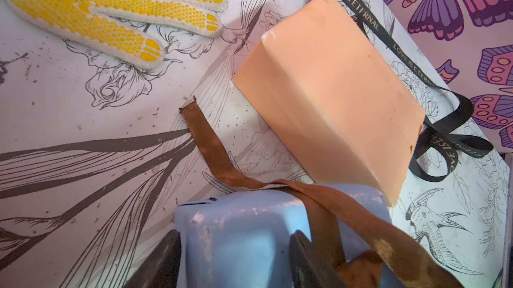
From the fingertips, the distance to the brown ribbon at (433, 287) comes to 0.084 m.
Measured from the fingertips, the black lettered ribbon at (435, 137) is 0.366 m away.
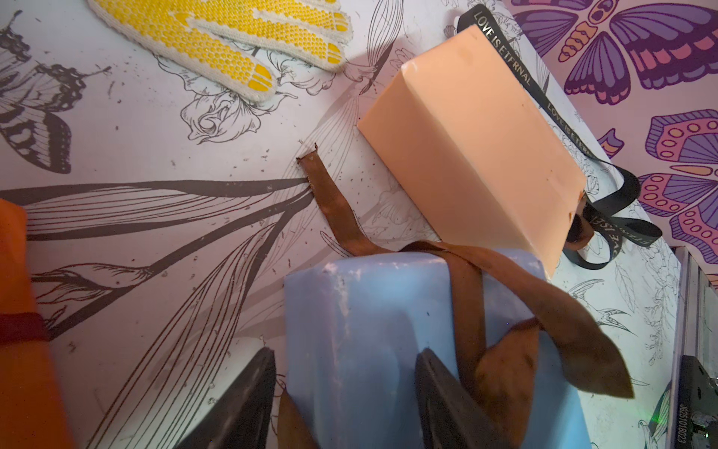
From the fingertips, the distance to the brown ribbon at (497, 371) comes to 0.058 m.
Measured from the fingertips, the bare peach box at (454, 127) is 0.150 m away.
